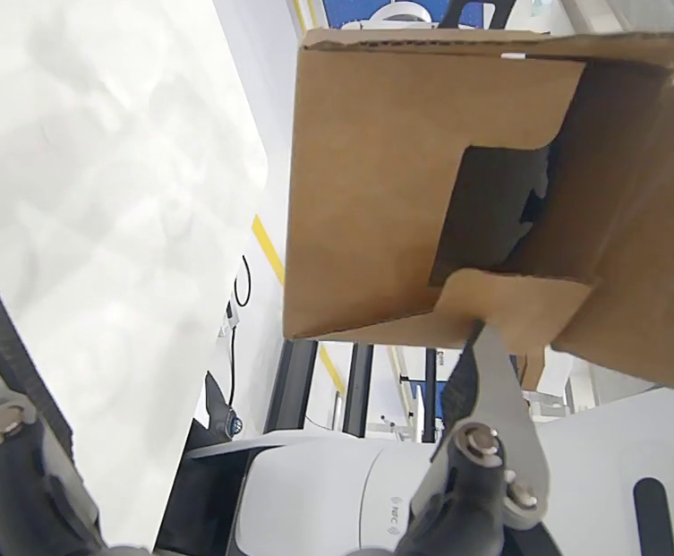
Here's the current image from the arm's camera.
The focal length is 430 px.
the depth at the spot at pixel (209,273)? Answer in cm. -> 49.6
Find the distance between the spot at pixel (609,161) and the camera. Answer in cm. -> 11.7
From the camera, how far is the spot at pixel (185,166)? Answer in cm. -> 44.8
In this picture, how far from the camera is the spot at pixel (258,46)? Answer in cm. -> 225.6
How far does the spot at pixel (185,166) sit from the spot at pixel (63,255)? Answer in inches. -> 8.0
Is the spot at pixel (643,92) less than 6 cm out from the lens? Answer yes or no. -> no
